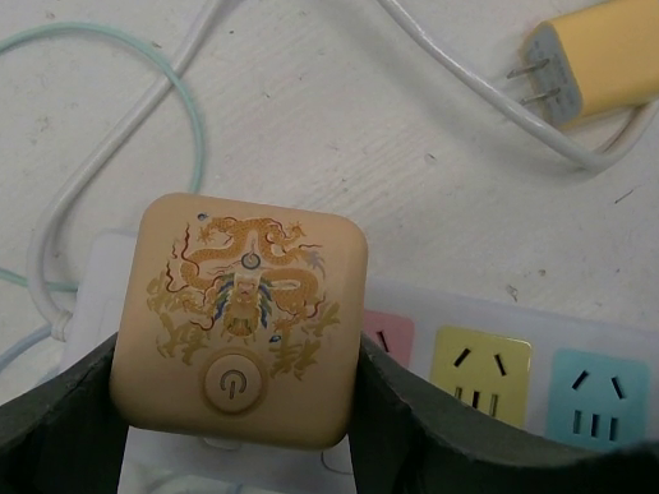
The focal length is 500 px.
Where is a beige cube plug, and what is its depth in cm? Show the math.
Position in the image: (238, 340)
Opposite edges: (124, 305), (360, 337)
Size in the image = √((360 − 124)² + (337 − 305)²) = 238 px
True size ≈ 5.2 cm
Depth = focal length × true size ÷ size in the image = 500 × 5.2 ÷ 238 = 10.9 cm
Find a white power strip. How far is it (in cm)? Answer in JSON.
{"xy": [595, 387], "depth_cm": 16.9}
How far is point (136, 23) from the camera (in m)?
0.215
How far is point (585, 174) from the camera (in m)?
0.209
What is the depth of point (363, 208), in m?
0.209
